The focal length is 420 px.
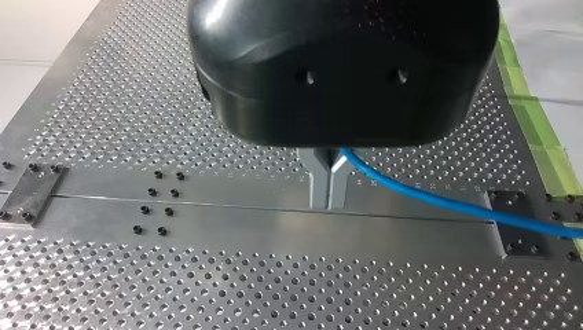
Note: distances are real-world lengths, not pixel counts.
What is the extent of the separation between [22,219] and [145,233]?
15.3 cm

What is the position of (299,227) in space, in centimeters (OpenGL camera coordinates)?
(0.4, -6.2, -52.5)

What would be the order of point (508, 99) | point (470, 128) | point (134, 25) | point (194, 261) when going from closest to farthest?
1. point (194, 261)
2. point (470, 128)
3. point (508, 99)
4. point (134, 25)

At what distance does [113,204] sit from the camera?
1.782 feet

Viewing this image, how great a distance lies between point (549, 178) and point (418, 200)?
19.6 centimetres

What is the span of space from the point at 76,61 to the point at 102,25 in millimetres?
122

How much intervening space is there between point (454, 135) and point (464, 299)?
27.1 cm

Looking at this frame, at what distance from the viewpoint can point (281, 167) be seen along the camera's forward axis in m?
0.591

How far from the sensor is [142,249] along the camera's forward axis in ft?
1.642

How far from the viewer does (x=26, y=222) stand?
0.517 metres

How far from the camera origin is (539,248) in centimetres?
50.5

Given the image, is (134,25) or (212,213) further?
(134,25)

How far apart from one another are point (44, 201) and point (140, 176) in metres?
0.120

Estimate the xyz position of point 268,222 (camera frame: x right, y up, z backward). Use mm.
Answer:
(-35, -56, -529)

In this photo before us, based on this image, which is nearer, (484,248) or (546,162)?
(484,248)

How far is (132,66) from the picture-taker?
0.739 meters

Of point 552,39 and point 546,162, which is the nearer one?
point 546,162

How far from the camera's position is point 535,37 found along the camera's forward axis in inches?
32.85

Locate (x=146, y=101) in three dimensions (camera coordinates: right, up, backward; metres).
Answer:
(-0.242, 0.125, -0.678)

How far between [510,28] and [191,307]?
2.648ft

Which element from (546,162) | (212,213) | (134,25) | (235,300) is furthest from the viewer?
(134,25)

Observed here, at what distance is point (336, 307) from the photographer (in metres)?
0.458

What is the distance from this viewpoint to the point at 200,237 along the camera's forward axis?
51.3 cm
